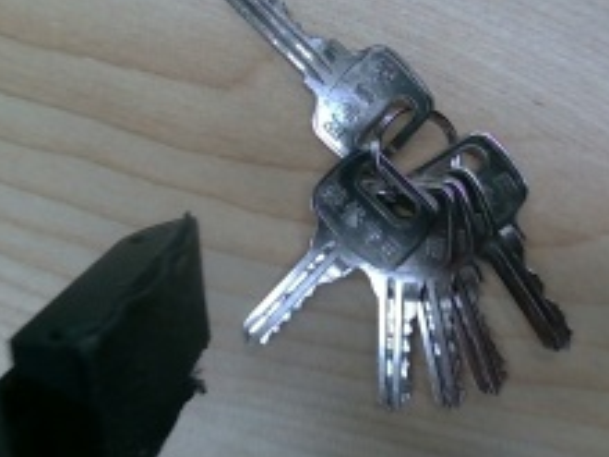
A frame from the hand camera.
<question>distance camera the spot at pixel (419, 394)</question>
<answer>The camera is 13.5 centimetres from the spot at pixel (419, 394).</answer>
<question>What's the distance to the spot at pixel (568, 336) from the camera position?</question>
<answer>Roughly 12.7 centimetres.</answer>
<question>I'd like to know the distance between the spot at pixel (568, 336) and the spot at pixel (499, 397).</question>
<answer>Best guess: 2.1 centimetres.</answer>
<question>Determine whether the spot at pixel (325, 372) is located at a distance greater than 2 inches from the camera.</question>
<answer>yep</answer>
